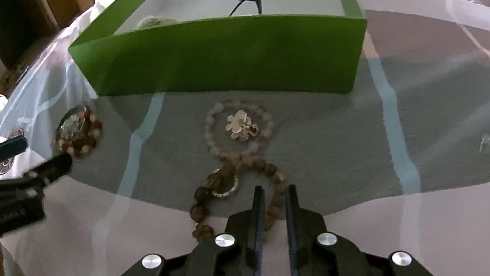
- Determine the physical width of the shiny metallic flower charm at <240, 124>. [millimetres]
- 19 millimetres.
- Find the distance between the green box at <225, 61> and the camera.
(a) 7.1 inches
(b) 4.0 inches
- (a) 7.1 inches
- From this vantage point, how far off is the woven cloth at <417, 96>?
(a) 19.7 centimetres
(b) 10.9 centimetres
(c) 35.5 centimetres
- (a) 19.7 centimetres
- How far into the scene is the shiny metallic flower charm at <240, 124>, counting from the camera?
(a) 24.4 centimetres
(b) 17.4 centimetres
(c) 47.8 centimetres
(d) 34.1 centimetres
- (b) 17.4 centimetres
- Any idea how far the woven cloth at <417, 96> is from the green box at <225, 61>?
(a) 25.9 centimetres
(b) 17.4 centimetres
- (b) 17.4 centimetres
